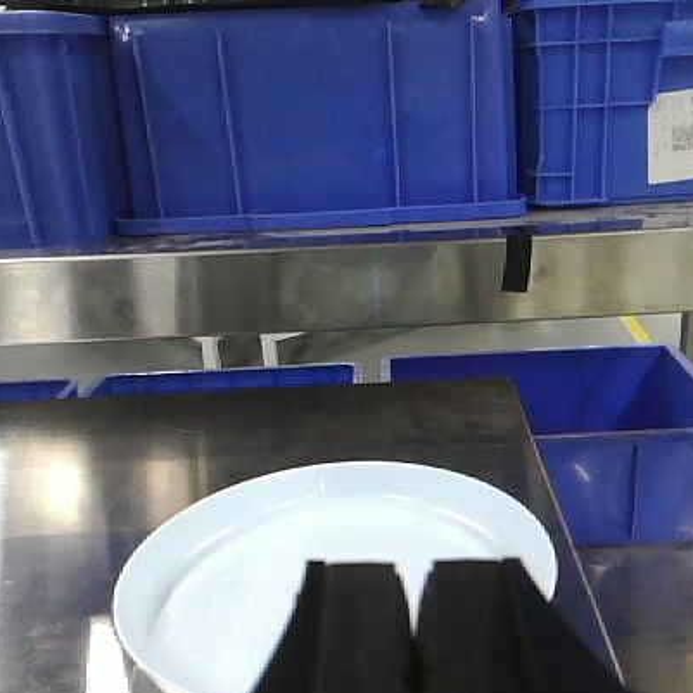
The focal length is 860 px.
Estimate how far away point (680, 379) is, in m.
1.334
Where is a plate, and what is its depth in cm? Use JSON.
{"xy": [204, 595], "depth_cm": 38.5}
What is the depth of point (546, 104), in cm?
74.4
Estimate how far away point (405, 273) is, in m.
0.588
